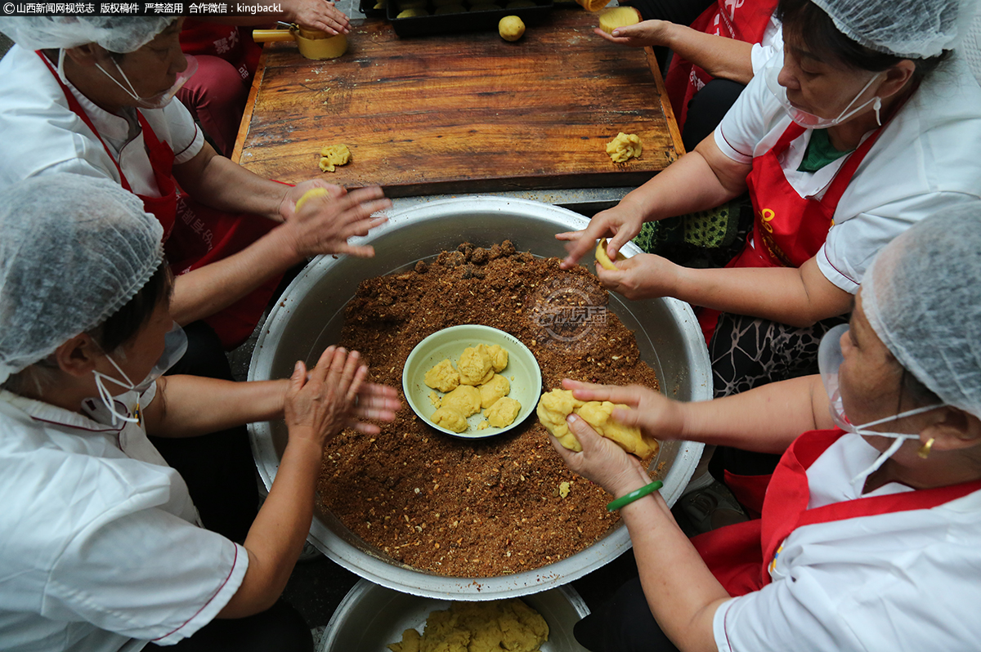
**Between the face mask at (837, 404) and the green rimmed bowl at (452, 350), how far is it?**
~546 millimeters.

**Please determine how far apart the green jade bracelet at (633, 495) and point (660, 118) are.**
~780 millimeters.

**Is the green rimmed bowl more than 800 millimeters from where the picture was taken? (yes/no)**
Yes.

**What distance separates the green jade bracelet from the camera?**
~704 millimeters.

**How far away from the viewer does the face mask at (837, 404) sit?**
~615 millimeters.

